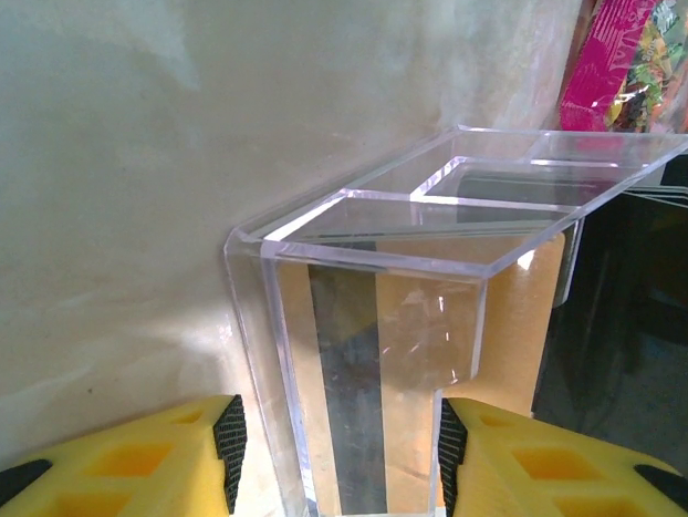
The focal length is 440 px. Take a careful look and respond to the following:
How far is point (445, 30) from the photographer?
125mm

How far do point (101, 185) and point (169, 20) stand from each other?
0.027 metres

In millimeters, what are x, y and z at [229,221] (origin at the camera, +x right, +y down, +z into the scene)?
(-22, -7, 85)

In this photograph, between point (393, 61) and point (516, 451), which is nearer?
point (516, 451)

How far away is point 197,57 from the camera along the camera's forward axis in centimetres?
7.1

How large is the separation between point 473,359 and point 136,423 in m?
0.067

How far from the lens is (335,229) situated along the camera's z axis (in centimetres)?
9.4

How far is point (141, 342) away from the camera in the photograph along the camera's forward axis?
0.077 m

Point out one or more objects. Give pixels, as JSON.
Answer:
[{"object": "clear plastic box", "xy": [366, 244]}]

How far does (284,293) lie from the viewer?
9.5 cm

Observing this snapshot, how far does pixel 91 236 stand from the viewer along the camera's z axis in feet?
0.215

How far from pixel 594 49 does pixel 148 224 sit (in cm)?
23.0

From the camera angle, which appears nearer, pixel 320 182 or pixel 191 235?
pixel 191 235

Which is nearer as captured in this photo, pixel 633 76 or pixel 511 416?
pixel 511 416

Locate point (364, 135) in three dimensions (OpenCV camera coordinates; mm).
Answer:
(5, -31, 110)

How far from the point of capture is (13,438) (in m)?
0.065

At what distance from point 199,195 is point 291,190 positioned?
0.076ft

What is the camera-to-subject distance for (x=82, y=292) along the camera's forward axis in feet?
0.219
